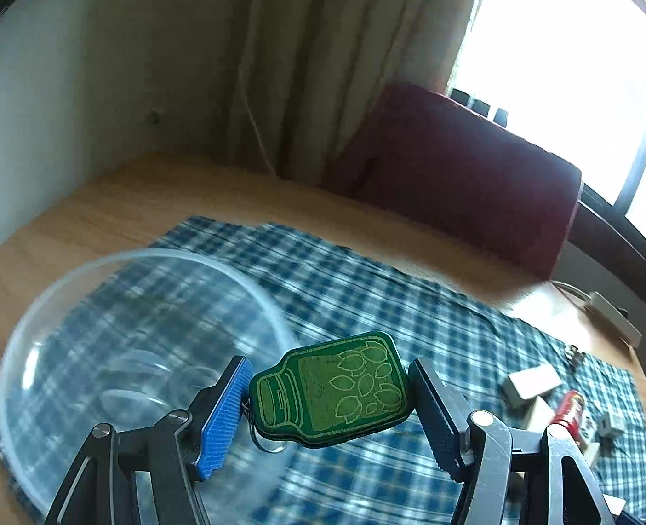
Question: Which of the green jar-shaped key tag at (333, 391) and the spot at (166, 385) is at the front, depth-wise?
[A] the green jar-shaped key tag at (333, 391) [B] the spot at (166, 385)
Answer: A

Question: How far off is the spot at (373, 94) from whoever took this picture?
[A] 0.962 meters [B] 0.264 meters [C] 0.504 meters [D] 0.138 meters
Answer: C

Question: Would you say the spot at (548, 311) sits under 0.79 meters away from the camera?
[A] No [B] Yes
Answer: B

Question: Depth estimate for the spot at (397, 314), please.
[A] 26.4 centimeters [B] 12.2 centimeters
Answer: A

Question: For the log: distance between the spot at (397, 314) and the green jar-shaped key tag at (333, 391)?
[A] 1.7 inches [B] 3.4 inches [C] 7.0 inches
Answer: C

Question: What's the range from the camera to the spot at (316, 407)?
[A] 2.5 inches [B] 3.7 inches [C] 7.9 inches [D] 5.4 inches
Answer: B

